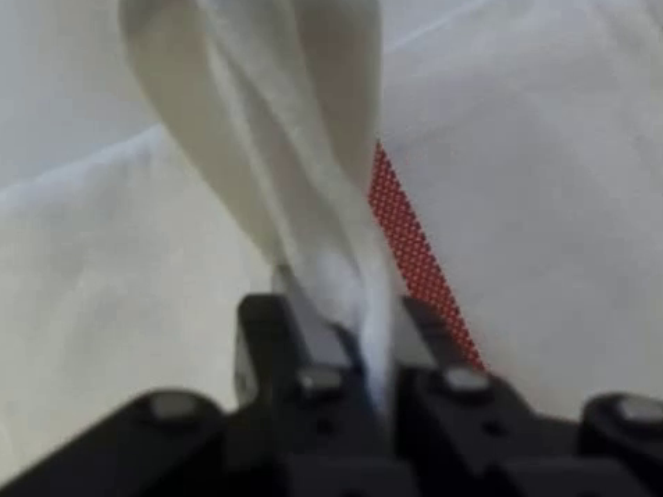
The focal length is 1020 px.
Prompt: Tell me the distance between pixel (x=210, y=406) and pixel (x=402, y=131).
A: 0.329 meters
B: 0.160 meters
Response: B: 0.160 meters

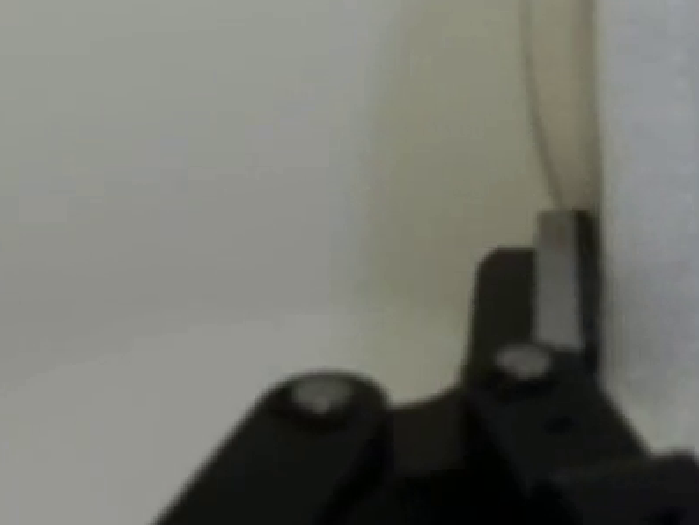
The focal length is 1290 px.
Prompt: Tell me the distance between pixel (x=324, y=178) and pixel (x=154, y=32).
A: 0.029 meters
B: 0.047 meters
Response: A: 0.029 meters

